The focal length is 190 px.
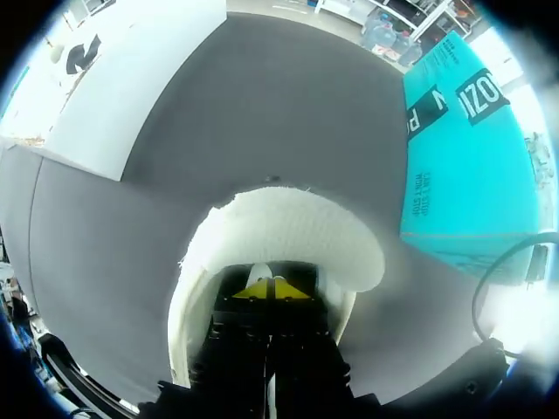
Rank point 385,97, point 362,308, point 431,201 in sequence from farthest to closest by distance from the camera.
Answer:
point 385,97, point 362,308, point 431,201

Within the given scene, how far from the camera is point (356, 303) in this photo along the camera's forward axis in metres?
0.151

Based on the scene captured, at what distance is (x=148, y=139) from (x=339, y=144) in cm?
18.3

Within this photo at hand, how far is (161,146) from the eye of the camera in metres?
0.138

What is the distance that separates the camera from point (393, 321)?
0.512 ft

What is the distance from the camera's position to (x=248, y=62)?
158 millimetres

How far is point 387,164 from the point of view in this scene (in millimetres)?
168

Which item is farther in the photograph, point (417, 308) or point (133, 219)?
point (417, 308)

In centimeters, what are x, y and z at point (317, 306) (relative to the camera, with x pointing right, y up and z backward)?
(2.1, -4.7, -7.9)

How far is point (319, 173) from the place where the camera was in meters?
0.156

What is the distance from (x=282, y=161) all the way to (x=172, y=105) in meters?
0.127

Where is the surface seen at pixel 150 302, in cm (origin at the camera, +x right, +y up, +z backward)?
(-11.2, -8.3, -12.5)

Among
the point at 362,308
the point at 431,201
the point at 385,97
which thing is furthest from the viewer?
the point at 385,97

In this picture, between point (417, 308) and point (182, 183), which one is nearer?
point (182, 183)

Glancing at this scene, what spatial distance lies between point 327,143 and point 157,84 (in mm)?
185

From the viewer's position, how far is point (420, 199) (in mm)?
140

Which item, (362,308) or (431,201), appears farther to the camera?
(362,308)

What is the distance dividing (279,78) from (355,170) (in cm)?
12.6

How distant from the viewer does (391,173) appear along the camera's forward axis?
16.8 cm

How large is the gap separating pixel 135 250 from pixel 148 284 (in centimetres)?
3.1

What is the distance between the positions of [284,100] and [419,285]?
0.879ft

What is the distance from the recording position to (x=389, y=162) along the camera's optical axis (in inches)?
6.66

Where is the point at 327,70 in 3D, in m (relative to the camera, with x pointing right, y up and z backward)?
(0.067, 0.172, -0.171)
